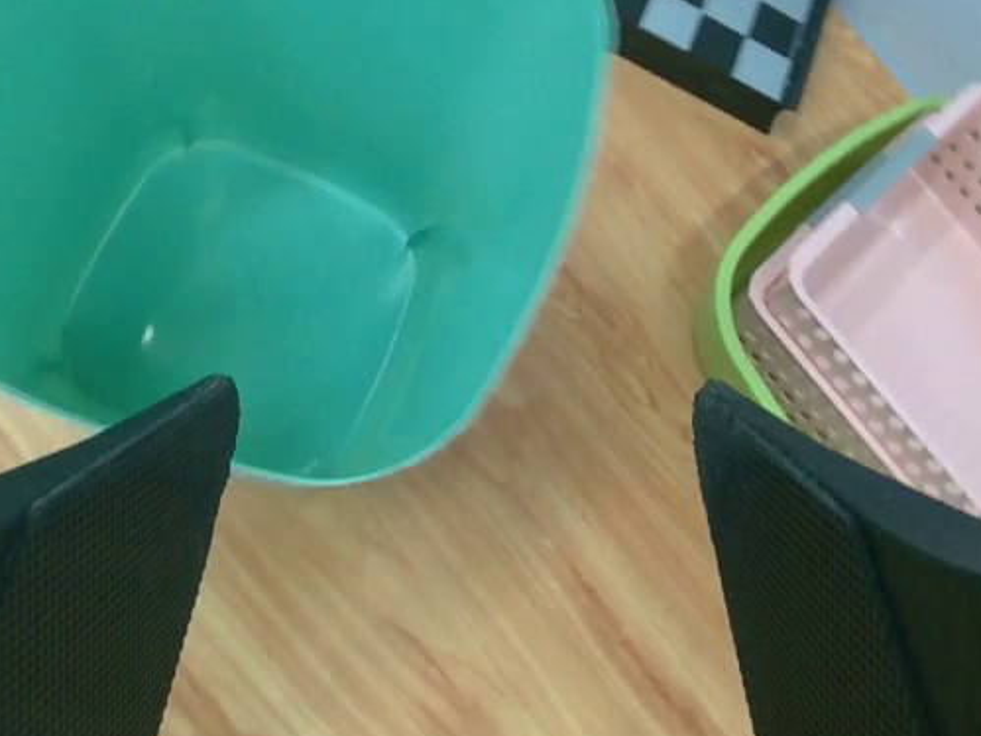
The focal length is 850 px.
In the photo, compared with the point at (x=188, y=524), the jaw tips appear higher.
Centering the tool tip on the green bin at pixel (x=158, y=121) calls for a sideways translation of 181 millimeters left.
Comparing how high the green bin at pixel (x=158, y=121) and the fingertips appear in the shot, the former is higher.
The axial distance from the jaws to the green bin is 289 millimeters.
